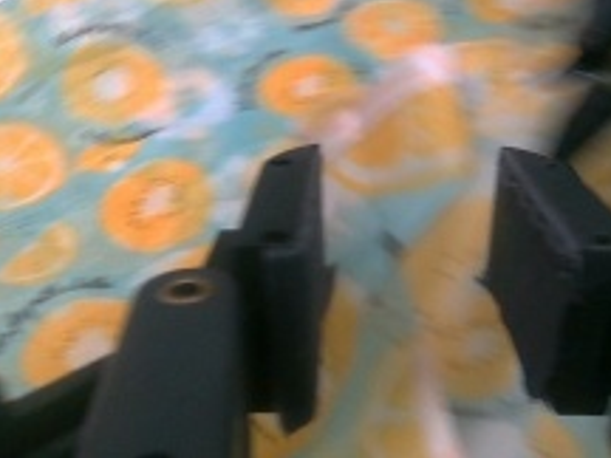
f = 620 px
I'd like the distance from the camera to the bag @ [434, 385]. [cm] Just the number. 20.3
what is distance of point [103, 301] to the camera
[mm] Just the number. 233
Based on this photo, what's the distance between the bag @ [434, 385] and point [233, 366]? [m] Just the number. 0.150
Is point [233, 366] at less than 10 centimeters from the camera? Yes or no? yes
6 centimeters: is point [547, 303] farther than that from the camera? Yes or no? yes
